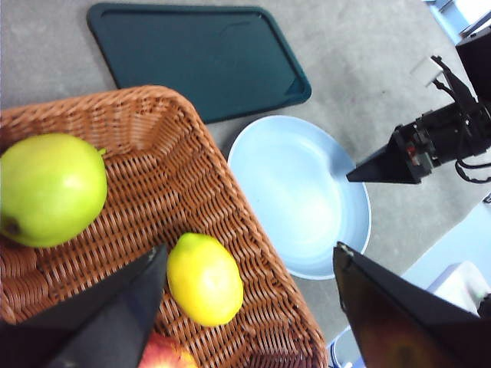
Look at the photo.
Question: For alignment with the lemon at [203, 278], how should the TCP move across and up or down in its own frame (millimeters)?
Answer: Left: 36 mm and down: 87 mm.

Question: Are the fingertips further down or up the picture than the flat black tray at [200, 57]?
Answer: Down.

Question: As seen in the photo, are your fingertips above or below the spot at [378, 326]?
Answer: Above.

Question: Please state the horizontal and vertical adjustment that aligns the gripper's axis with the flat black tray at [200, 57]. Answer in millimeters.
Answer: Left: 64 mm and up: 67 mm.

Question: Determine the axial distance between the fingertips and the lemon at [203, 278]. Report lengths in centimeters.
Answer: Approx. 10.6 cm.

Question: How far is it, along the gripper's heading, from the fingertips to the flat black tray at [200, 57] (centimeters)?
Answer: Approx. 35.4 cm.

